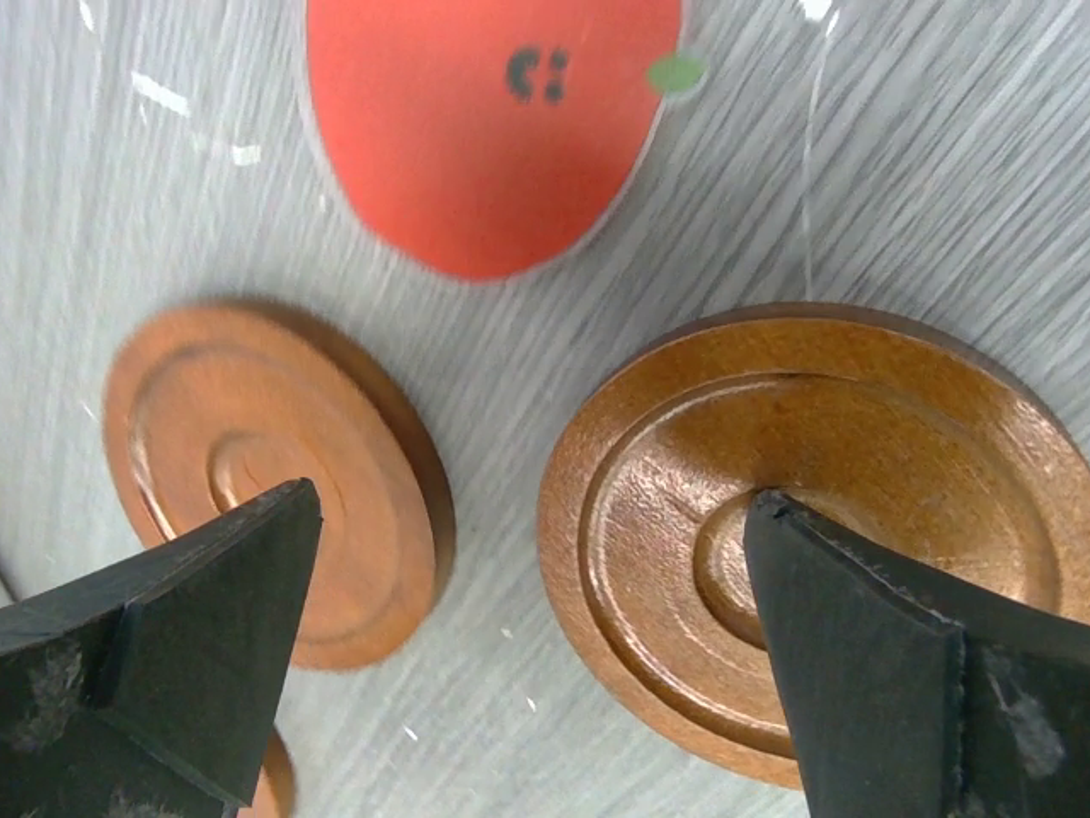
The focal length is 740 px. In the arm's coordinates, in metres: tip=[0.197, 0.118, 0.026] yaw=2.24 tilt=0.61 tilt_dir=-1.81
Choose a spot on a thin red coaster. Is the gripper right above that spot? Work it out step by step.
Thin red coaster: at (487, 120)
Going straight down, the gripper lands at: (546, 488)
Offset right in the image: about -0.017 m
Offset up in the image: about 0.072 m
Image right, in the arm's axes = (cos(yaw), sin(yaw)) = (cos(2.24), sin(2.24)) = (-0.620, 0.784)
Image up, in the arm's axes = (-sin(yaw), cos(yaw)) = (-0.784, -0.620)
Move = offset right * image right + offset up * image up = -0.017 * (-0.620, 0.784) + 0.072 * (-0.784, -0.620) = (-0.046, -0.058) m
New position = tip + move = (0.197, 0.118) + (-0.046, -0.058) = (0.151, 0.060) m
Distance to move = sqrt((-0.046)^2 + (-0.058)^2) = 0.074 m
Lined up (within 0.02 m)? 0.074 >= 0.02, so no
